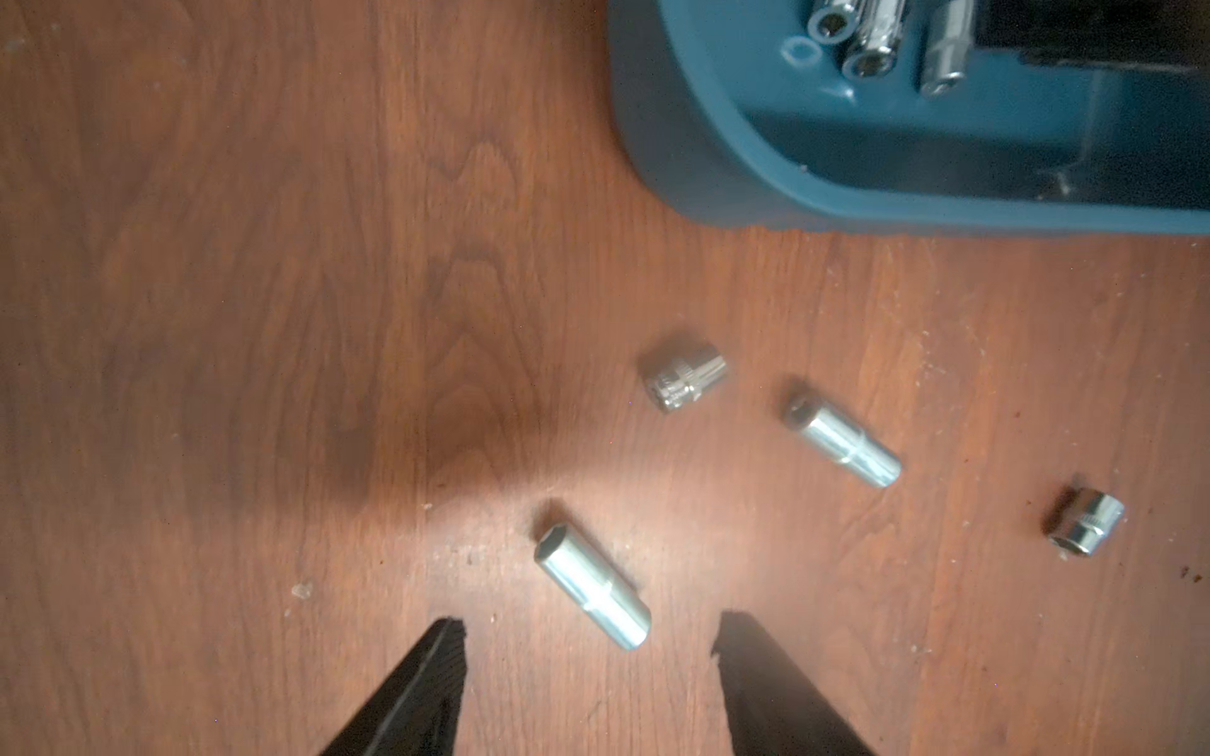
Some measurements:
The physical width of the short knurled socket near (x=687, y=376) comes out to 0.016m.
